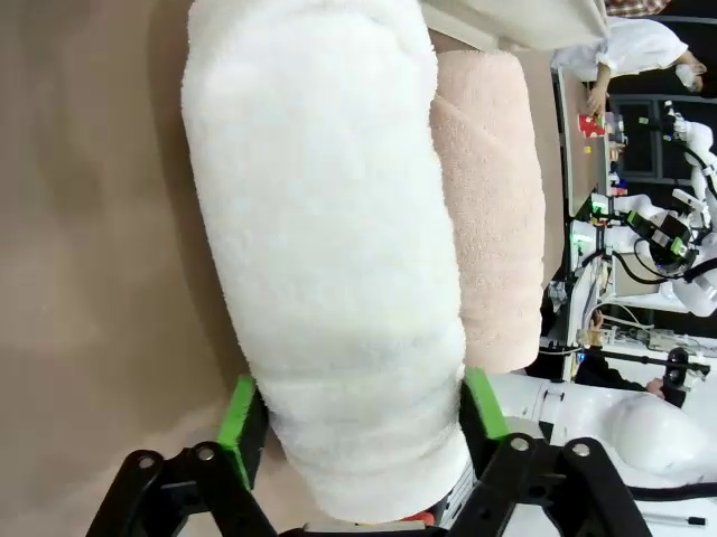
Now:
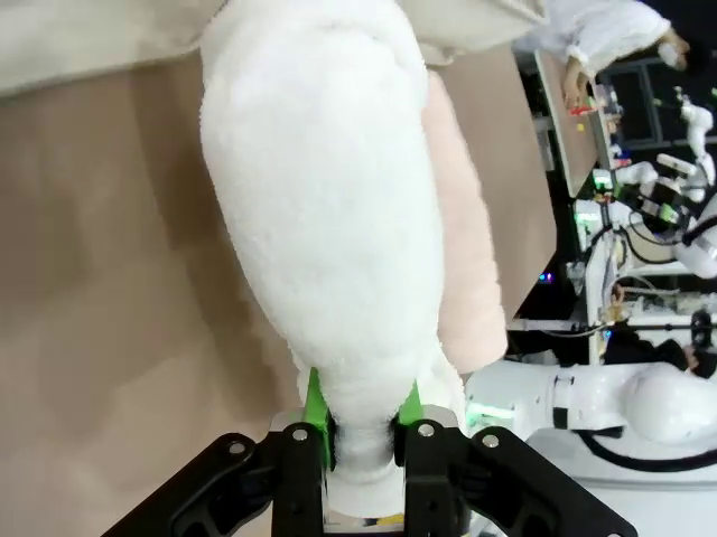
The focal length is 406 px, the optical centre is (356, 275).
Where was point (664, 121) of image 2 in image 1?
[667, 158]
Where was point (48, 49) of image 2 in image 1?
out of view
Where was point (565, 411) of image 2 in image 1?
[551, 426]
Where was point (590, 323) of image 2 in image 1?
[569, 344]
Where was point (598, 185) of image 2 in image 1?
[595, 209]
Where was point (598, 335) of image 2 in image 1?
[574, 356]
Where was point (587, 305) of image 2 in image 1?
[568, 326]
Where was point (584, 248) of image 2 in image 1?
[574, 269]
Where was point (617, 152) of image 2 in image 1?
[615, 181]
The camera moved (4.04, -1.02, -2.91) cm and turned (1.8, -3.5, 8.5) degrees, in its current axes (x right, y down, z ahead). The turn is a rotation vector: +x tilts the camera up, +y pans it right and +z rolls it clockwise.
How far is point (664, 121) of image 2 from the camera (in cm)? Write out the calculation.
In image 1: (667, 158)
Lens distortion: too large to triangulate
Estimated depth: about 279.8 cm
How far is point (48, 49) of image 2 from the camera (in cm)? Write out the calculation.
In image 1: out of view, so can't triangulate
Estimated depth: about 10.6 cm
